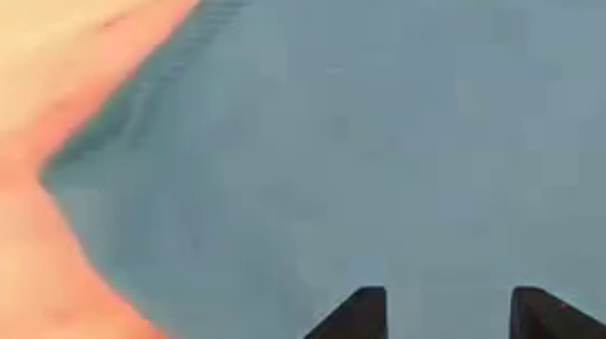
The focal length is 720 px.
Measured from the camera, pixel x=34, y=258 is 0.167 m away.
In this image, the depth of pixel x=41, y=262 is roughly 0.167 m.
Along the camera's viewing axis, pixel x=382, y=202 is 0.171 m out.
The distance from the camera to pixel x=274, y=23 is 0.167 m.
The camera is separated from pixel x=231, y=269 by 0.169 m.
